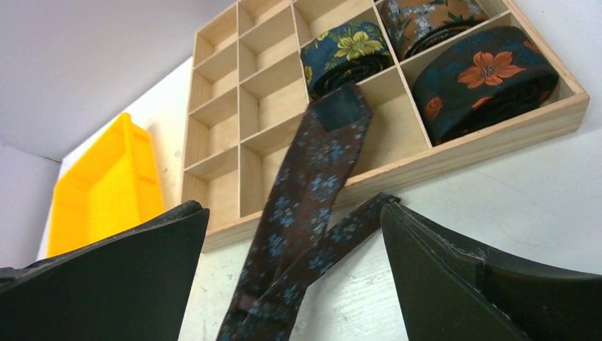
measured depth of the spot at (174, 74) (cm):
71.2
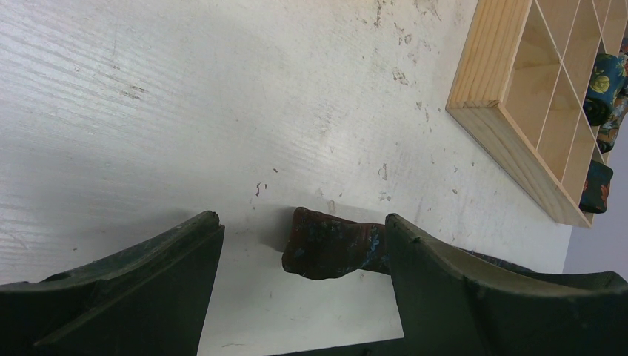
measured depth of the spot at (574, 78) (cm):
42.4
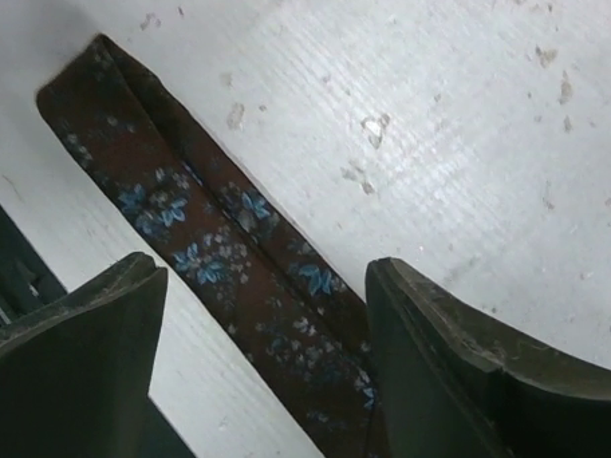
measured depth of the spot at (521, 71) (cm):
23.4
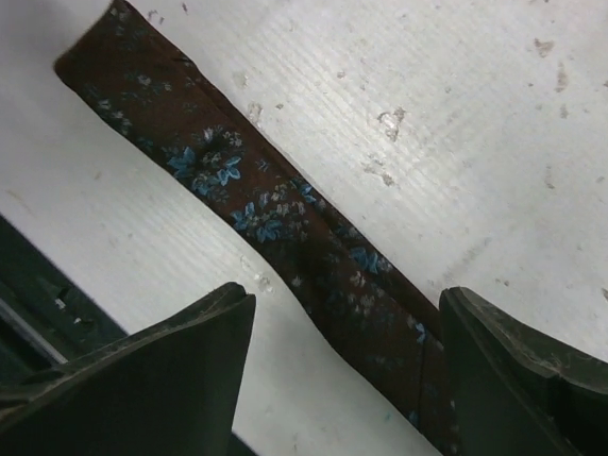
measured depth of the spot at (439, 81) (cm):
19.4
